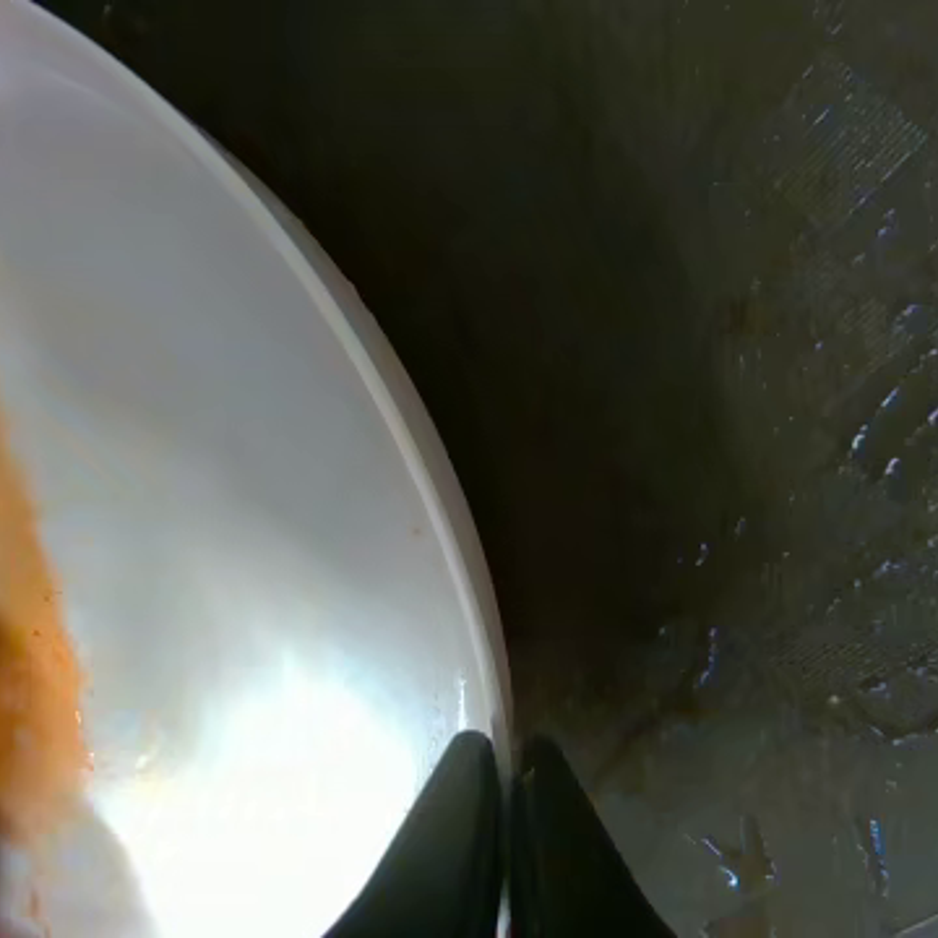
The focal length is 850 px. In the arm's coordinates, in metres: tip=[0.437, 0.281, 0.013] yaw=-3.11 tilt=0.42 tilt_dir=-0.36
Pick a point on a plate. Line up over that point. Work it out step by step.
Plate: pixel (201, 525)
Where the gripper would land: (543, 714)
Error right in the picture ≈ -0.046 m
Error up in the picture ≈ 0.021 m
Picture right, in the arm's axes = (cos(yaw), sin(yaw)) = (cos(-3.11), sin(-3.11)) = (-1.000, -0.032)
Picture up, in the arm's axes = (-sin(yaw), cos(yaw)) = (0.032, -1.000)
Move = error right × picture right + error up × picture up = -0.046 × (-1.000, -0.032) + 0.021 × (0.032, -1.000) = (0.047, -0.020) m
Goal = tip + move = (0.437, 0.281) + (0.047, -0.020) = (0.484, 0.261) m
Length of the move = √(0.047² + (-0.020)²) = 0.051 m
Already lined up (within 0.02 m)? 0.051 ≥ 0.02, so no
